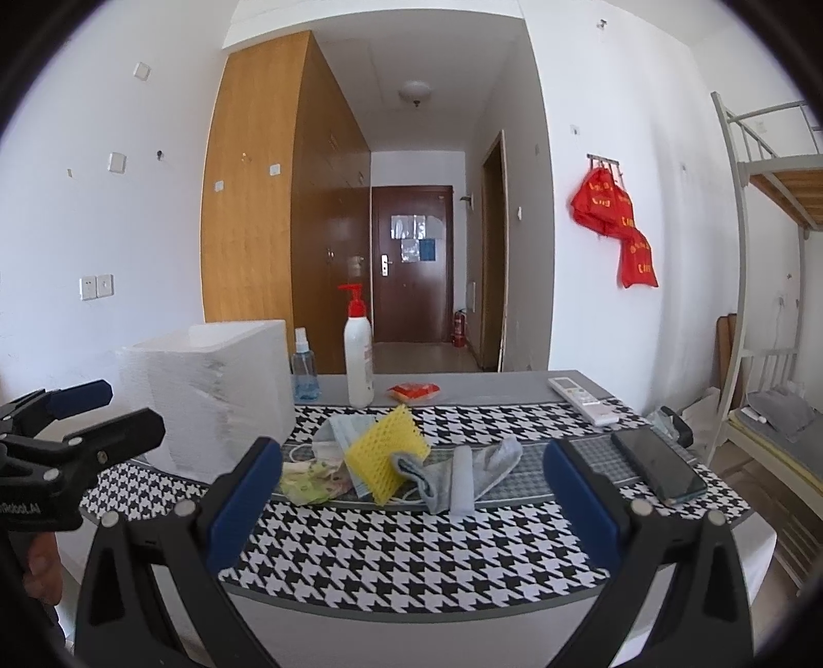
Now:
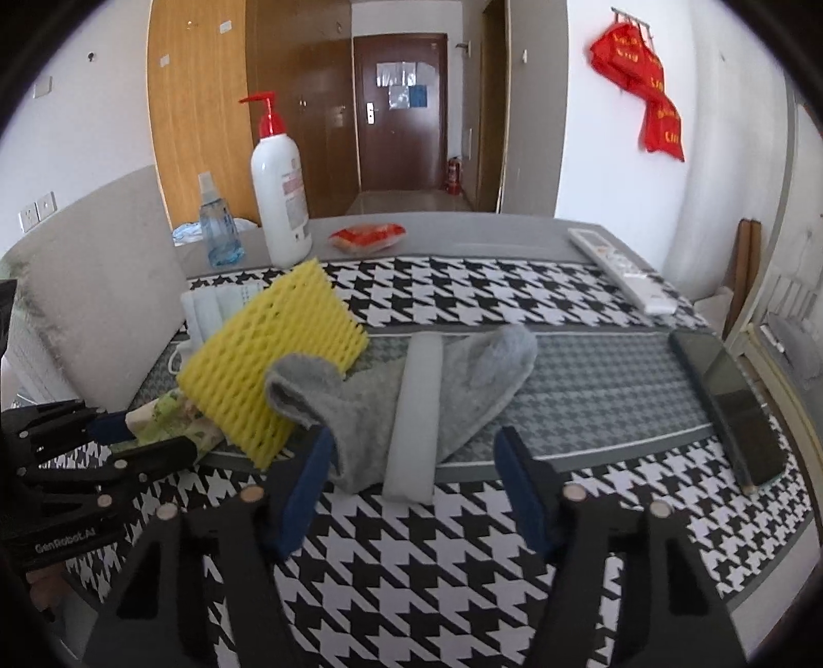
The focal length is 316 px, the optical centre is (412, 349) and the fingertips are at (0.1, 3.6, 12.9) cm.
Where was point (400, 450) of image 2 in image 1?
[457, 495]
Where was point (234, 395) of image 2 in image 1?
[374, 466]
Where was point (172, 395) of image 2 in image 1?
[322, 463]
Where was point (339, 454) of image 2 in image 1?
[432, 493]
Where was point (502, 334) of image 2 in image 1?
[503, 444]
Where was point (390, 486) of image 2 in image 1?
[453, 510]
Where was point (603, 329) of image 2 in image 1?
[565, 439]
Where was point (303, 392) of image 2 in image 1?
[412, 465]
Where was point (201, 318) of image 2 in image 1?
[345, 430]
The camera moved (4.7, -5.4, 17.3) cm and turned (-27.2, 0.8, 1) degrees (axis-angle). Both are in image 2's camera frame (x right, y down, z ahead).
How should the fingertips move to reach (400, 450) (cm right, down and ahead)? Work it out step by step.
In image 1: (457, 495)
Lens distortion: too large to triangulate
Depth ≈ 14.6 cm
Right of the camera = (x − centre x) × depth ÷ focal length = (400 − 412) × 14.6 ÷ 316 = -0.6 cm
Down from the camera = (y − centre y) × depth ÷ focal length = (450 − 349) × 14.6 ÷ 316 = 4.7 cm
Offset = (right, down, depth) − fingertips = (-0.6, 4.7, 14.6) − (0.1, 3.6, 12.9) = (-0.7, 1.1, 1.7) cm
Between the fingers? maybe
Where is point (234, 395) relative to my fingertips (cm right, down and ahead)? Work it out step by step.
In image 1: (374, 466)
Lens distortion: too large to triangulate
Depth ≈ 13.3 cm
Right of the camera ≈ -8.5 cm
Down from the camera ≈ 2.2 cm
Offset = (right, down, depth) − fingertips = (-8.5, 2.2, 13.3) − (0.1, 3.6, 12.9) = (-8.6, -1.4, 0.4) cm
Between the fingers? no
